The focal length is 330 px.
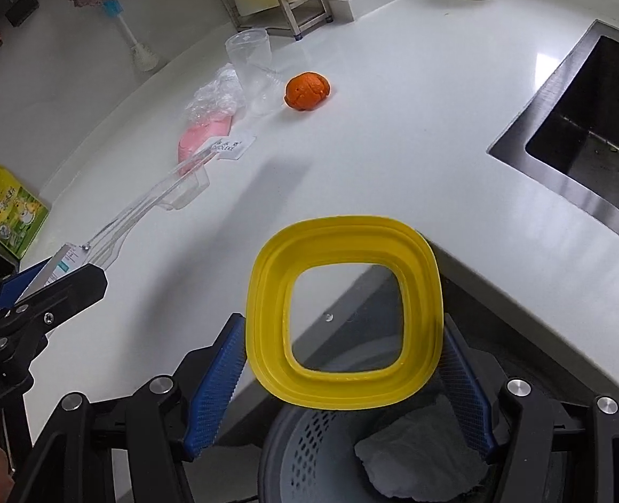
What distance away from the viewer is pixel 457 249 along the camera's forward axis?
19.6 cm

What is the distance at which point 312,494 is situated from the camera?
269 millimetres

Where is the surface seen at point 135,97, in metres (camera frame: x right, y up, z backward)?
(-0.347, 0.295, -0.524)

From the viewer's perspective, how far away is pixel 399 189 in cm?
23.6

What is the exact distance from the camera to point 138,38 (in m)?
0.460

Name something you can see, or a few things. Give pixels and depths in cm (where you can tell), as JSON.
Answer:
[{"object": "squarish lid ring", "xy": [346, 316]}, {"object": "counter", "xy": [445, 137], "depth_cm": 24.6}]

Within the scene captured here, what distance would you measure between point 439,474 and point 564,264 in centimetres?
31.8

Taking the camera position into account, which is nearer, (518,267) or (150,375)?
(518,267)

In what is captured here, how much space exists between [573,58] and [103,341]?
0.609 metres

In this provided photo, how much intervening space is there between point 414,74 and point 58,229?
0.579m

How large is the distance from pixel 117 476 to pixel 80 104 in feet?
1.979

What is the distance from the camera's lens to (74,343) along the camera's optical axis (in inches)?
11.28

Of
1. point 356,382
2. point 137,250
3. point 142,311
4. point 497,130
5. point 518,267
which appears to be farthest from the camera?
point 137,250

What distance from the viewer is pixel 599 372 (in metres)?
0.125

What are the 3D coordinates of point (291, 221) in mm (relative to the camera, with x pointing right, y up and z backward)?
(-14, 24, -256)

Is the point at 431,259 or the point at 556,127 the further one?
the point at 556,127

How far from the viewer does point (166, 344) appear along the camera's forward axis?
0.790 ft

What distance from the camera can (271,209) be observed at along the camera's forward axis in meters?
0.271
